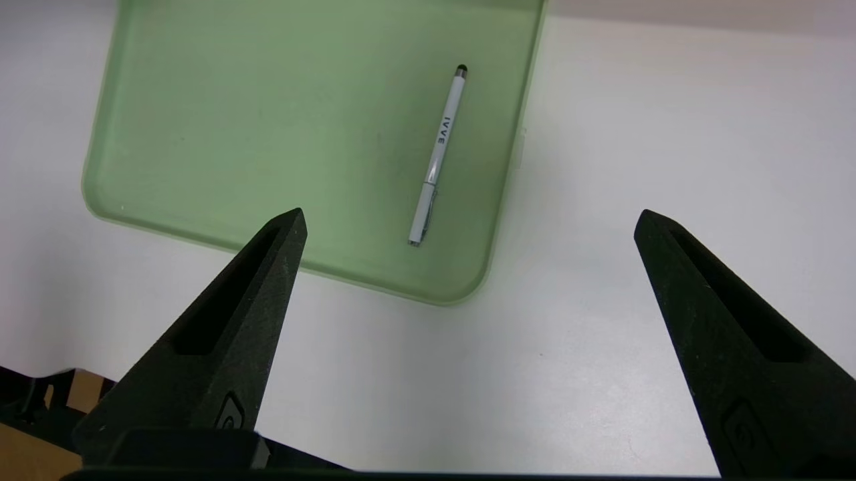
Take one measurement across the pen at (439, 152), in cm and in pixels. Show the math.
Real size ~ 13.9 cm
Edges: (414, 245), (463, 65)
Size in the image = sqrt((463 - 414)**2 + (245 - 65)**2) = 187 px
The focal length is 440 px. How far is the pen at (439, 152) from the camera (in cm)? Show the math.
Depth = focal length * real size / size in the image = 440 * 13.9 / 187 = 32.7 cm
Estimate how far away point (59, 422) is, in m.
0.532
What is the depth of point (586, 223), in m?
0.304
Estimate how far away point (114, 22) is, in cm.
41.4
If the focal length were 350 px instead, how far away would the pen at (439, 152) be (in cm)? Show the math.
Depth = focal length * real size / size in the image = 350 * 13.9 / 187 = 26.0 cm
